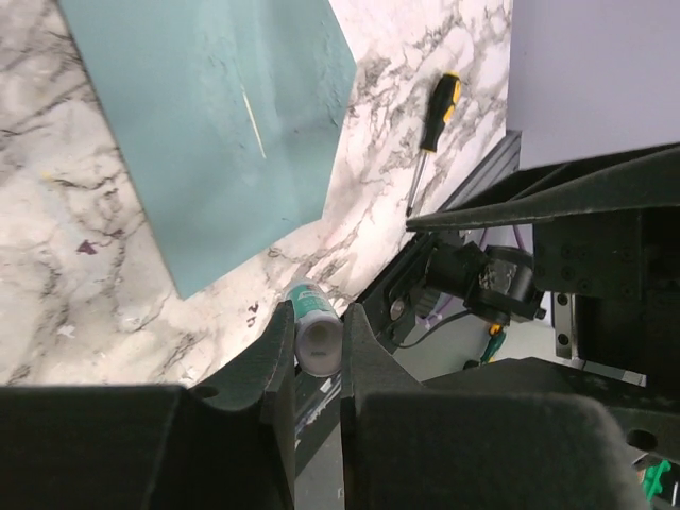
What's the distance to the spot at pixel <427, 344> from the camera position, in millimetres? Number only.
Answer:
651
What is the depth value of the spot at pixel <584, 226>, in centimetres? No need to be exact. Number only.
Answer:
18
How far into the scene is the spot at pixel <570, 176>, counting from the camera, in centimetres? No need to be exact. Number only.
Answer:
18
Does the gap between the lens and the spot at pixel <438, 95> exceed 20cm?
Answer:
Yes
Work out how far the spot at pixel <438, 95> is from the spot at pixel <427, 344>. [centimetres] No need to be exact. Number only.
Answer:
37
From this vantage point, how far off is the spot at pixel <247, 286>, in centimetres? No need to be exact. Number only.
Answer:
32
